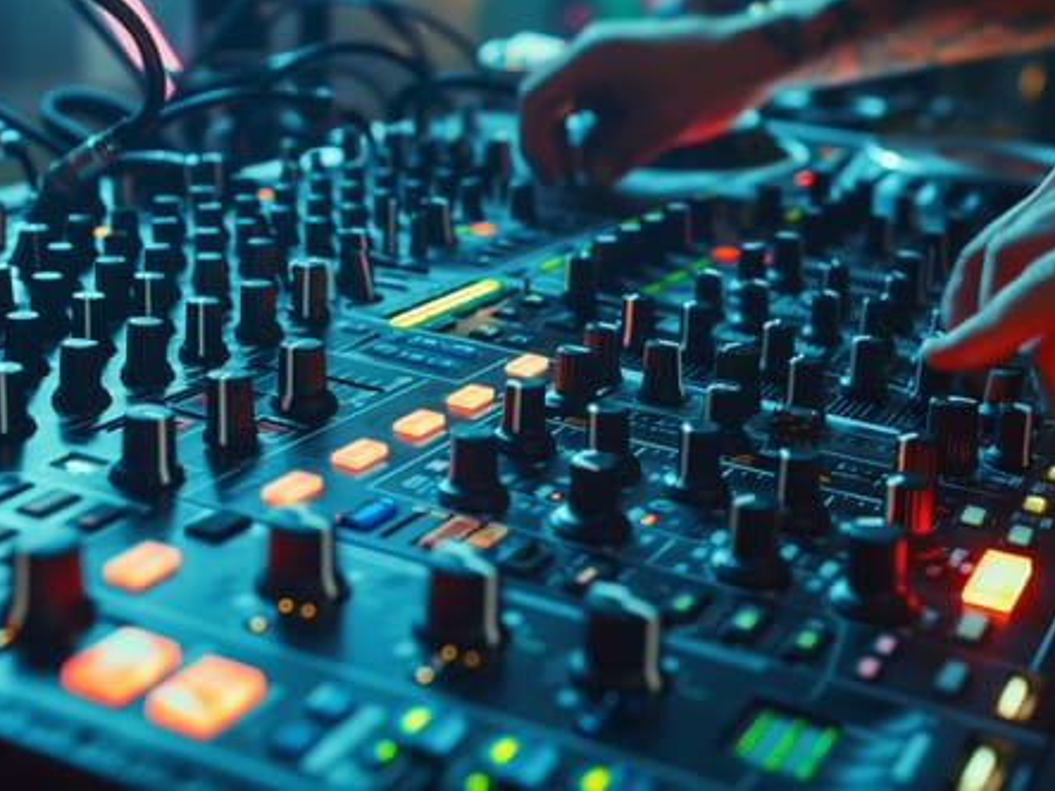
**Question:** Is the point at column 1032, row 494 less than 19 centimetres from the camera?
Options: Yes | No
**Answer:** No

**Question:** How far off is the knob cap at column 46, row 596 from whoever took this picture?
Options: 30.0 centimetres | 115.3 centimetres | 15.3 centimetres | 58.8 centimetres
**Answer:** 30.0 centimetres

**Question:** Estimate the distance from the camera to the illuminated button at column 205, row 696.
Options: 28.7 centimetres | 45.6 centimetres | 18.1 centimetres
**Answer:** 28.7 centimetres

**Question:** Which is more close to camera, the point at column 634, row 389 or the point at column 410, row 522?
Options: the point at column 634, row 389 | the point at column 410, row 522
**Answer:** the point at column 410, row 522

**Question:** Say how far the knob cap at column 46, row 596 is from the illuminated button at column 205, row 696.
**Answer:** 2.9 centimetres

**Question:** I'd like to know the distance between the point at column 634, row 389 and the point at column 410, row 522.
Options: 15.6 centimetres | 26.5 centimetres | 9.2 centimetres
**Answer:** 9.2 centimetres

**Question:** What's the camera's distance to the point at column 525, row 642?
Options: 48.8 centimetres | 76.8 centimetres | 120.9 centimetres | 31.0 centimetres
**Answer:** 31.0 centimetres

